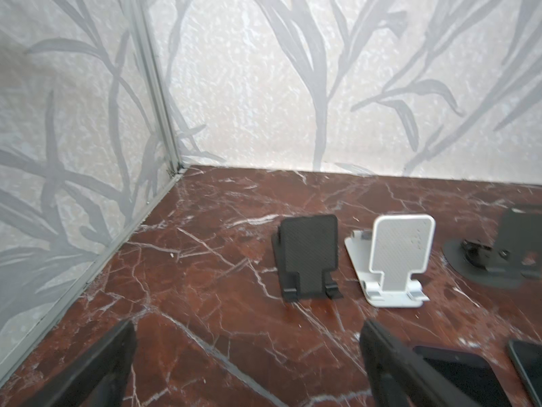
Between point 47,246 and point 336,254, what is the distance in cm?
42.9

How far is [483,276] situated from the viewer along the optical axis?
336 millimetres

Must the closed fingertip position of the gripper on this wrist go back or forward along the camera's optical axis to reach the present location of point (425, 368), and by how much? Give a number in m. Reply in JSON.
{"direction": "back", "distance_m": 0.022}

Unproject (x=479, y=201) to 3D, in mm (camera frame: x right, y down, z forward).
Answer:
(386, -4, 469)

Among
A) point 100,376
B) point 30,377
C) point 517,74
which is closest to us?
point 100,376

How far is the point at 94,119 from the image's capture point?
385mm

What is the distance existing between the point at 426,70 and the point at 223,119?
0.428 m

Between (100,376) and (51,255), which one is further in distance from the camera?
(51,255)

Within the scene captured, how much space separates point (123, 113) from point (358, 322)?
0.543 metres

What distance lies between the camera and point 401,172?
1.896 feet

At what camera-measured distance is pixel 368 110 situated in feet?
1.693

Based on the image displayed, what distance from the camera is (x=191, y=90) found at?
0.531m

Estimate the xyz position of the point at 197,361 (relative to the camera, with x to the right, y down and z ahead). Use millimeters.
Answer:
(-81, 161, 243)

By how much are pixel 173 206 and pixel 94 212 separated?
14.3cm

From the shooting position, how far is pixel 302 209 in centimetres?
44.9

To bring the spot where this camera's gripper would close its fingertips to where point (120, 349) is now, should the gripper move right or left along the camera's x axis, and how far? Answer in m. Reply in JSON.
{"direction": "left", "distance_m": 0.046}

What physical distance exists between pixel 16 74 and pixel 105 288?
0.973 ft

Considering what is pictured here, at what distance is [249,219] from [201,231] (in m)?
0.089

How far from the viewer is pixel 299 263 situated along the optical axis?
284 mm

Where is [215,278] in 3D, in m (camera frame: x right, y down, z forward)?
(-0.082, 0.102, 0.325)

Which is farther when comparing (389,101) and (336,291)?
(389,101)

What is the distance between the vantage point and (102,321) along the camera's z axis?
27.0cm

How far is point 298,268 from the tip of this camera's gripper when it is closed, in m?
0.197

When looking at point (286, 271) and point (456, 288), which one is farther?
point (456, 288)

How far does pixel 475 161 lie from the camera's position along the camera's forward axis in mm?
543

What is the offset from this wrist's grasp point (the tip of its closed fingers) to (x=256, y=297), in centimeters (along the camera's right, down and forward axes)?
(-1.1, 6.6, 21.1)

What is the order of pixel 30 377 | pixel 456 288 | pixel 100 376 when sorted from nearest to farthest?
pixel 100 376 → pixel 30 377 → pixel 456 288
